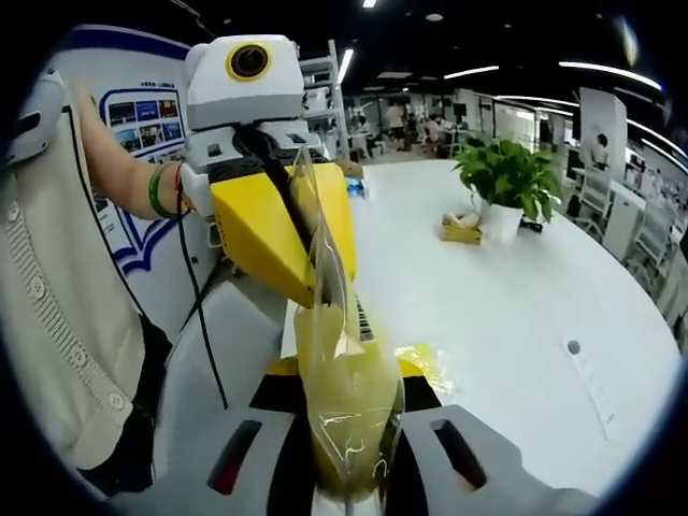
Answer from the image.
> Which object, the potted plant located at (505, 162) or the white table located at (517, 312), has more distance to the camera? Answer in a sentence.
For the potted plant located at (505, 162) versus the white table located at (517, 312), the deeper object is the potted plant.
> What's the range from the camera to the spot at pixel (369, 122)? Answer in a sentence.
In camera coordinates, the spot at pixel (369, 122) has a depth of 514.5 cm.
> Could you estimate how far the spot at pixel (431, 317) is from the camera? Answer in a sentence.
Along the camera's viewing axis, the spot at pixel (431, 317) is 43.8 cm out.
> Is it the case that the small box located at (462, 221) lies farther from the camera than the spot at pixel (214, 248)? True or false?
False
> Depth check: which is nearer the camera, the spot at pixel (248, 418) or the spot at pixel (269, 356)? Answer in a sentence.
Looking at the spot at pixel (248, 418) and the spot at pixel (269, 356), what sits nearer the lens is the spot at pixel (248, 418).
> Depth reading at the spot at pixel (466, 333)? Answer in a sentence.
Relative to the camera, the spot at pixel (466, 333) sits at a depth of 38.3 cm.
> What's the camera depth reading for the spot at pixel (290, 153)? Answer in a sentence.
From the lens, the spot at pixel (290, 153) is about 10.0 cm away.
